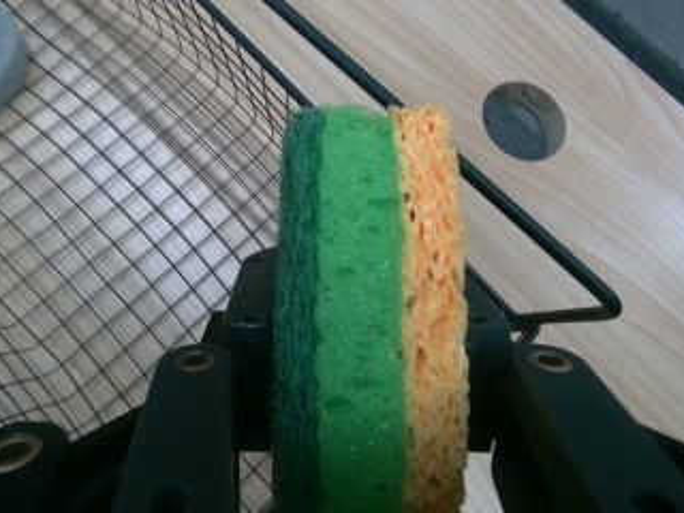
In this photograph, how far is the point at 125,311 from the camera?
0.199 meters

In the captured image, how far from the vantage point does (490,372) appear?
0.077m

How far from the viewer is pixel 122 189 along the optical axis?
0.692 ft

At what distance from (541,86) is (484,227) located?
9.7 cm

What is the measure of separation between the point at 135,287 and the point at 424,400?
0.567 feet

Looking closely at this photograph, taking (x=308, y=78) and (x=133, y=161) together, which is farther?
(x=308, y=78)

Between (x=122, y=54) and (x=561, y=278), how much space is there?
0.822 ft

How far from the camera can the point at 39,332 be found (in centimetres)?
18.9

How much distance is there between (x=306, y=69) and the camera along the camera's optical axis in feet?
0.802

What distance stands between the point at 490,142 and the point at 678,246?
0.116 m

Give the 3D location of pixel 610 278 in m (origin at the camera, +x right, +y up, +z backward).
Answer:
(0.139, -0.012, -0.251)

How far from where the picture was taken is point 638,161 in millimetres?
274

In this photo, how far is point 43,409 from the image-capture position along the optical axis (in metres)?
0.184

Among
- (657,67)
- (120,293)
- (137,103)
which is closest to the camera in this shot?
(120,293)

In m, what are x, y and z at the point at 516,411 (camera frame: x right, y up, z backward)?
(0.025, -0.023, -0.070)

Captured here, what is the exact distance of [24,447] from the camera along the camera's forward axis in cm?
5.5

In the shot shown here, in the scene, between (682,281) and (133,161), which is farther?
(682,281)

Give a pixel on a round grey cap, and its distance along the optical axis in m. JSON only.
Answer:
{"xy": [524, 120], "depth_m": 0.273}
